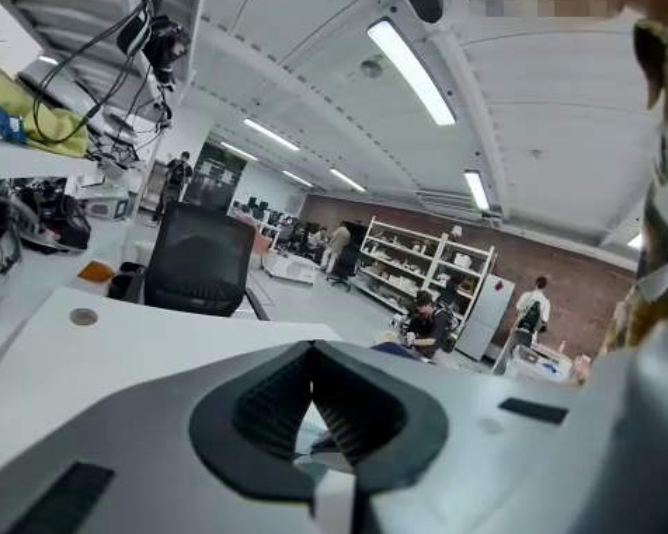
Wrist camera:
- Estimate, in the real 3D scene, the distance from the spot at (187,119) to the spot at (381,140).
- 4.20 m.
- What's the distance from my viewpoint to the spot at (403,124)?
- 2.49 m.
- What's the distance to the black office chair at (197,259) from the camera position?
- 0.89 m.
